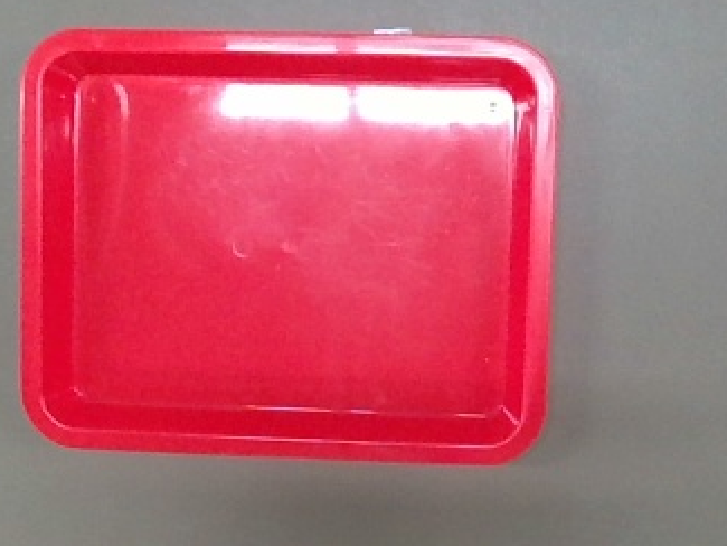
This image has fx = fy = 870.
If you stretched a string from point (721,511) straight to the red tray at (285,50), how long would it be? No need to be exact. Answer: 41cm.
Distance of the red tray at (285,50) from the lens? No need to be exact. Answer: 53cm.
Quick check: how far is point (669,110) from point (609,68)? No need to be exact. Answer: 5cm.
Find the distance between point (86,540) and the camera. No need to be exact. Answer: 59cm.
